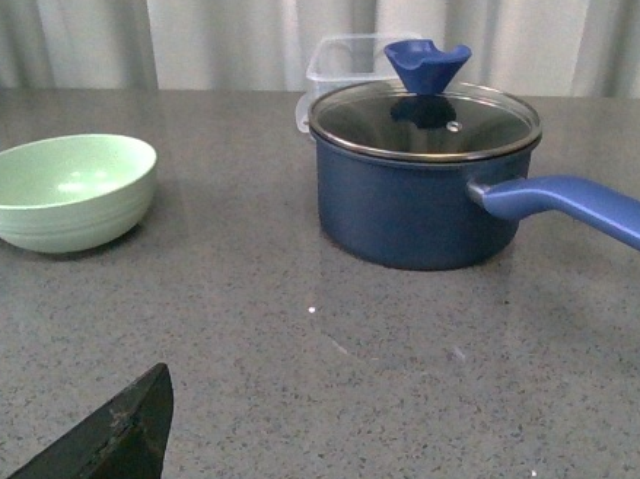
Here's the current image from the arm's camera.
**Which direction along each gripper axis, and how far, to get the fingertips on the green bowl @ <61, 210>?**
left: 20.4 centimeters, down: 10.1 centimeters, forward: 27.2 centimeters

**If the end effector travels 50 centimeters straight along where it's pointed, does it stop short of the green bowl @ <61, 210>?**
nope

